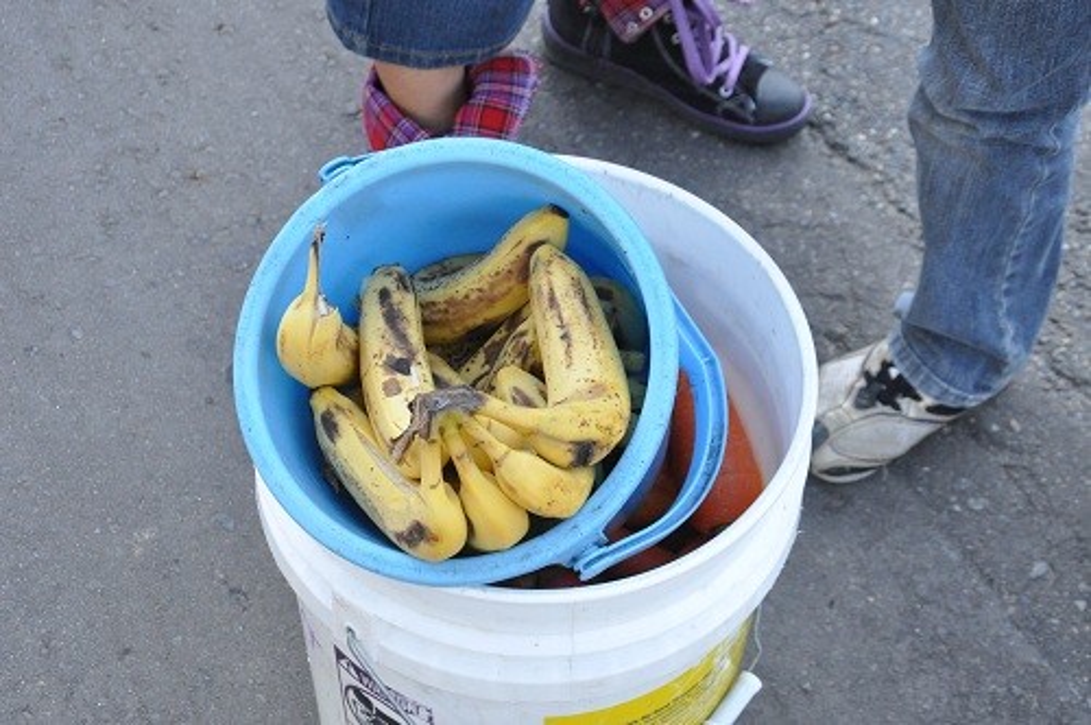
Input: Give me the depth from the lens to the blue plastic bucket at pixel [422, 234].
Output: approximately 124 centimeters
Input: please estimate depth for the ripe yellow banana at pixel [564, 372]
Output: approximately 112 centimeters
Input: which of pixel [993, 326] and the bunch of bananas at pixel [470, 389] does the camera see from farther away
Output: pixel [993, 326]
